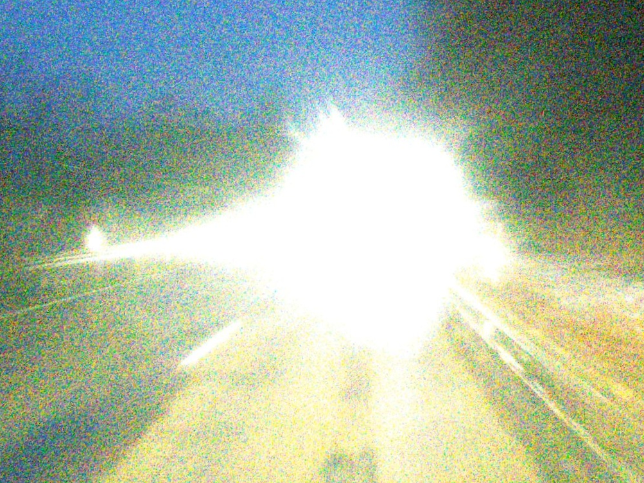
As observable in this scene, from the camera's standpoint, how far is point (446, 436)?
7.63 meters

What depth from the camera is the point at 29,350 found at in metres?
12.4

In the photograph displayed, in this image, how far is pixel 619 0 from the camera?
2481 cm

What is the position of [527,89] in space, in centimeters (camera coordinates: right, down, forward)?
(866, -611, 4323)

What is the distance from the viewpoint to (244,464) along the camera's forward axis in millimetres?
6756

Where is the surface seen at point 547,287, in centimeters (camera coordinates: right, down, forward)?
(433, 84, 1976)

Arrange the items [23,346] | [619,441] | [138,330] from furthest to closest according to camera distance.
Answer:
[138,330]
[23,346]
[619,441]

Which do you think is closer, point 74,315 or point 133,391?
point 133,391

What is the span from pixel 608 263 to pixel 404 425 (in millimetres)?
16408

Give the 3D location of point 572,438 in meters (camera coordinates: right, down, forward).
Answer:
(1.80, 1.35, 7.40)

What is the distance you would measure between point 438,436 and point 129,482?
2379mm

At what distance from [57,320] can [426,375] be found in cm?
722

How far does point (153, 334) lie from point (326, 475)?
752 cm

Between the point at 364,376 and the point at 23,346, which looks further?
the point at 23,346

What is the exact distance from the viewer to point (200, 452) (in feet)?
23.0

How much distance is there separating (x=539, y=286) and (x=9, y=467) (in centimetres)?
1443

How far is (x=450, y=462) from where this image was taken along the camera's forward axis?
22.1 feet

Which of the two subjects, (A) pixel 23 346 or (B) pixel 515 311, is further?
(B) pixel 515 311

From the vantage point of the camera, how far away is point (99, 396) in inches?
361

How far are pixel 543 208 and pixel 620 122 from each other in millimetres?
12090

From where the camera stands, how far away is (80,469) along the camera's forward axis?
21.1 ft

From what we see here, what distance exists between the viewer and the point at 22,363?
11.3 meters

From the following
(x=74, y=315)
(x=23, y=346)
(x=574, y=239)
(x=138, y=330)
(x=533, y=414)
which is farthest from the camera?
(x=574, y=239)
